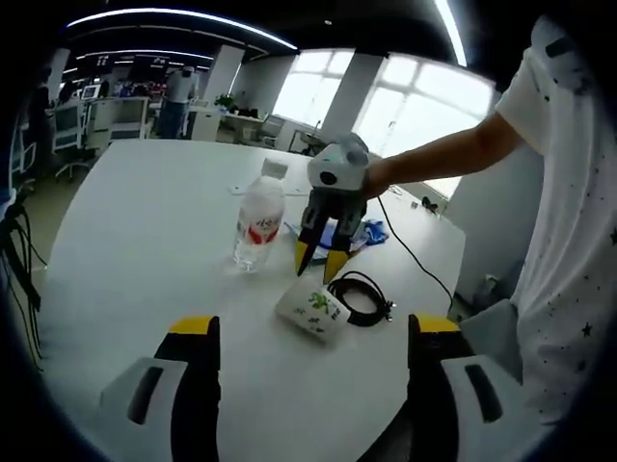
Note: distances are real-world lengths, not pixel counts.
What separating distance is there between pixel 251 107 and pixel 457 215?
17.774ft

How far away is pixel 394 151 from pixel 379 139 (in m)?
0.317

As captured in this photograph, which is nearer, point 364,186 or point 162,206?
point 364,186

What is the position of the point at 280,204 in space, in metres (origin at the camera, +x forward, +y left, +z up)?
(0.264, 0.045, 0.032)

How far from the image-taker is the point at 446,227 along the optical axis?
1283 mm

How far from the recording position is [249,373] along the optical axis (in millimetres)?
172

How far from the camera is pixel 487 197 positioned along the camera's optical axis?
1676 millimetres

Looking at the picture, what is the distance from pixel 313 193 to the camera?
1.012ft

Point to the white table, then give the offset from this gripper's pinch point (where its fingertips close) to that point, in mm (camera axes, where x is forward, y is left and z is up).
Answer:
(145, 212), offset (178, 337, 84)

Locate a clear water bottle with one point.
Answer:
(258,223)

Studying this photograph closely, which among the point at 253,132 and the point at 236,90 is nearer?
the point at 253,132

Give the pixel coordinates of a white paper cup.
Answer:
[313, 310]

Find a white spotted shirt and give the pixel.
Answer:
(569,212)

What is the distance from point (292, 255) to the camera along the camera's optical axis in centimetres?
38.6

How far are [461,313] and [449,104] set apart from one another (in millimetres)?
2579

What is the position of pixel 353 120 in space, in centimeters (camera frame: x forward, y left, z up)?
(278.9, -60.9, 168.3)

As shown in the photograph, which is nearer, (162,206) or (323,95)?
(162,206)

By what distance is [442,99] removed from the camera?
72.95 inches

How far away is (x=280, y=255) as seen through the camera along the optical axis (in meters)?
0.371

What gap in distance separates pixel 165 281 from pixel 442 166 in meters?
0.449

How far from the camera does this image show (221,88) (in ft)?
13.834

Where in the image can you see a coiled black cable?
(362, 294)
